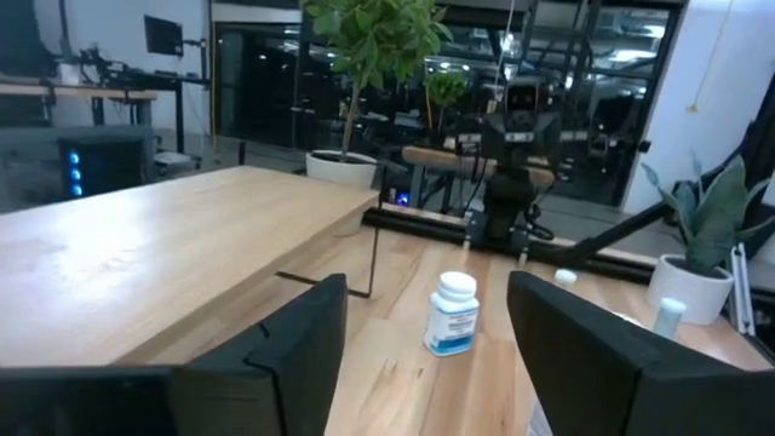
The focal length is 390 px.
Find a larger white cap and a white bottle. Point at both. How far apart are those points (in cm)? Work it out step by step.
Larger white cap: at (455, 282), depth ≈ 41.7 cm
White bottle: at (451, 327), depth ≈ 41.5 cm
Offset across the image ≈ 4.8 cm
Depth offset = 41.7 - 41.5 = 0.2 cm
Total distance = sqrt(offset across the image^2 + depth offset^2) = sqrt(4.8^2 + 0.2^2) = 4.8 cm
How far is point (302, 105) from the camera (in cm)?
456.9
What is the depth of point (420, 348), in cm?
44.0
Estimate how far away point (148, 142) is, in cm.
330.9
